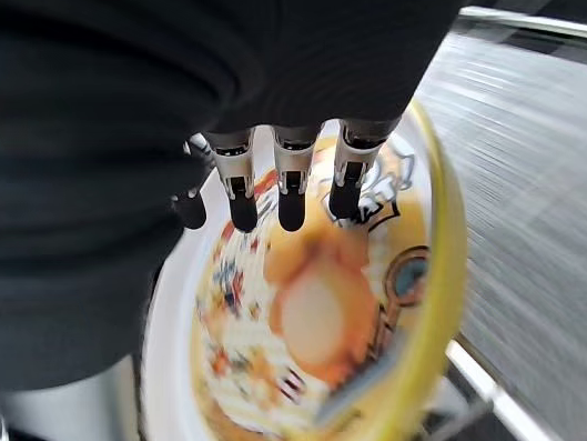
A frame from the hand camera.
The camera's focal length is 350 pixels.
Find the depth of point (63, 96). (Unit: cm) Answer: 4.7 centimeters
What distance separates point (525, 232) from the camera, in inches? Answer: 20.9 inches
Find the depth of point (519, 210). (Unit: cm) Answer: 55.2 centimeters
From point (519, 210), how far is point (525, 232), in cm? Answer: 3.9 centimeters
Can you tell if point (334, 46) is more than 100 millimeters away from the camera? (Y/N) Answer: N
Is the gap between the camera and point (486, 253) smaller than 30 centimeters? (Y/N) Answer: N
